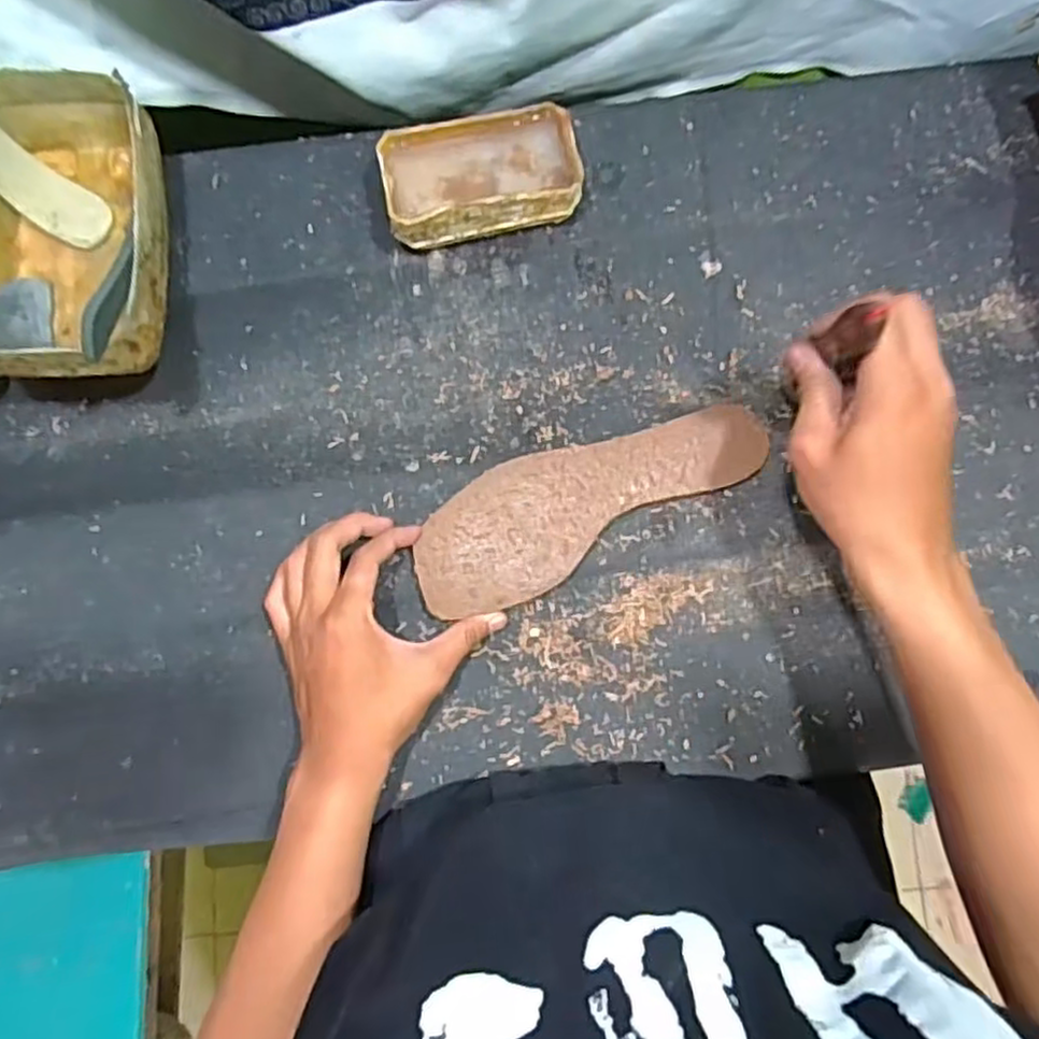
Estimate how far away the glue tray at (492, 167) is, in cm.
50.1
